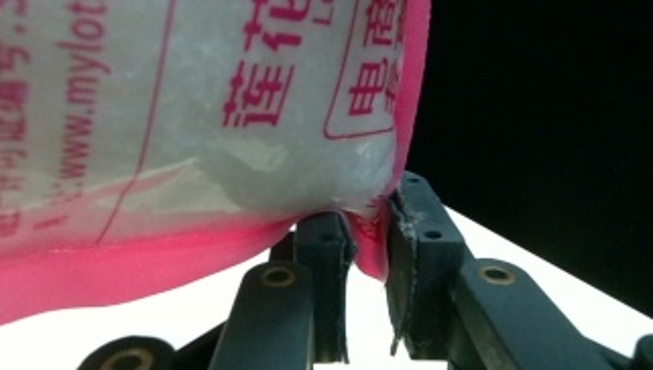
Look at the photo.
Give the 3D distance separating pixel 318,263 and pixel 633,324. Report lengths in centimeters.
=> 27.6
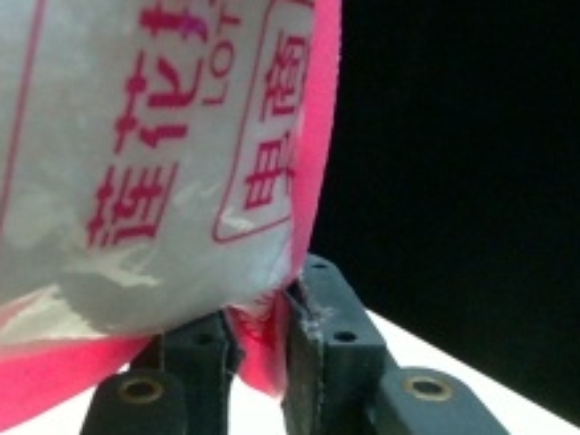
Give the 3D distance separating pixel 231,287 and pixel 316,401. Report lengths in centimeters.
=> 2.1
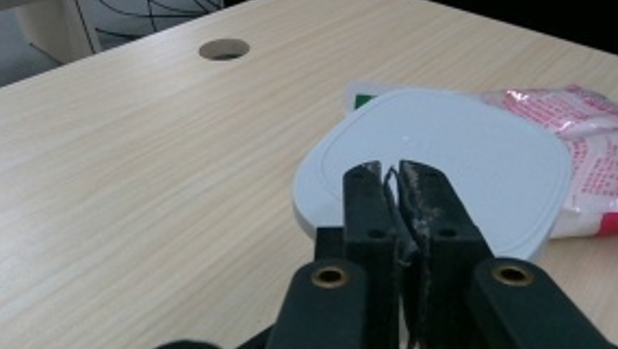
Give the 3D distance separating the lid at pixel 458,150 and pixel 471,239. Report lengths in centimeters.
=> 7.6
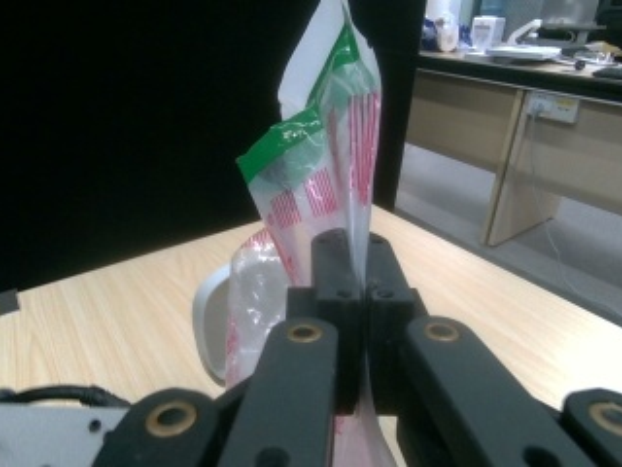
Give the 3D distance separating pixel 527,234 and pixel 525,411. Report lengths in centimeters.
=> 224.8
